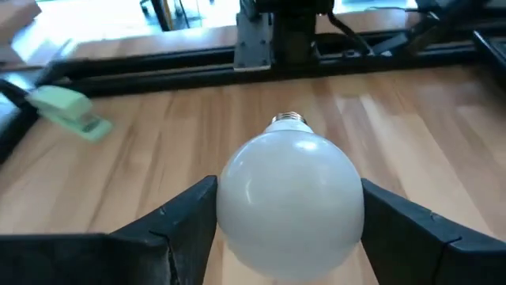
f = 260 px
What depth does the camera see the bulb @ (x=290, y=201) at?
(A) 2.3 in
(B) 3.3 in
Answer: B
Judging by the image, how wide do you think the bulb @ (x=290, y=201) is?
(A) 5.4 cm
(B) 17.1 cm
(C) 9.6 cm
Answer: A
